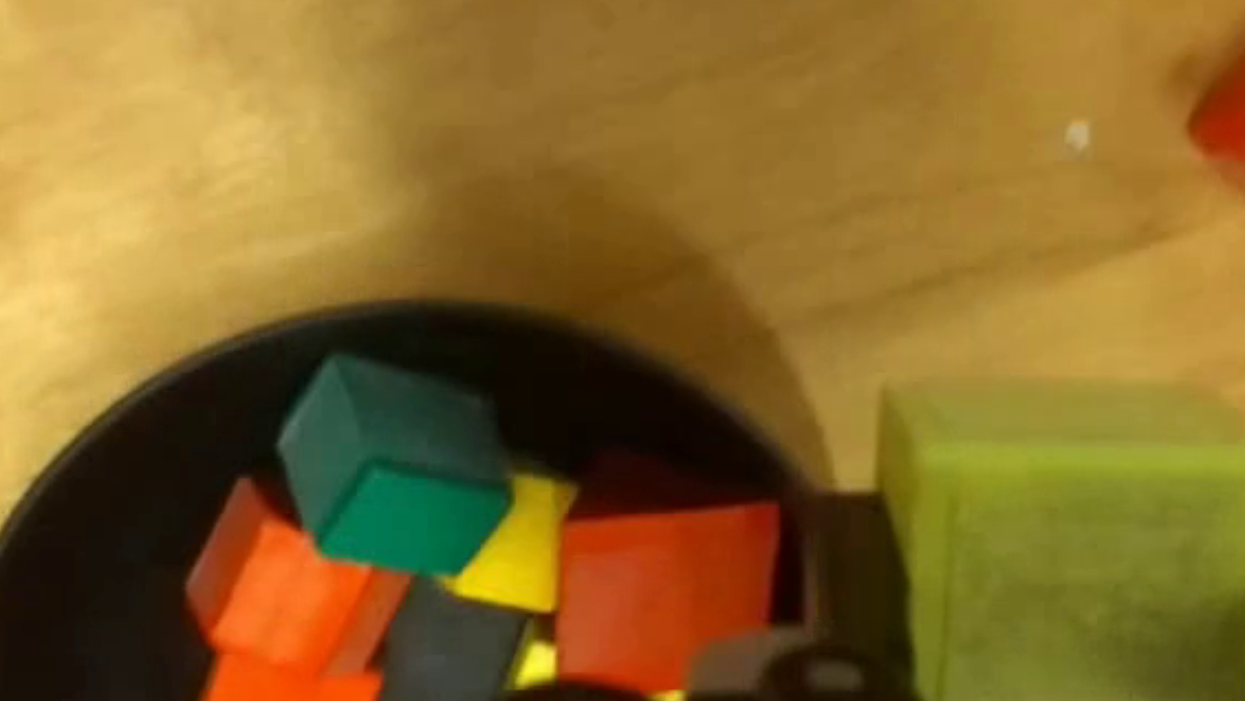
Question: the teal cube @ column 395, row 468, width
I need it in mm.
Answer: About 45mm across.

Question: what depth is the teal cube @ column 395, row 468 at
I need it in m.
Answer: 0.283m from the camera.

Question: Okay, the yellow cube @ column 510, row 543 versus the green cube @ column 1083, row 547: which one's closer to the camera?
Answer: The green cube is closest.

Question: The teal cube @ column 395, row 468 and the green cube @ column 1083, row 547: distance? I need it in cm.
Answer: Somewhere around 16.4cm.

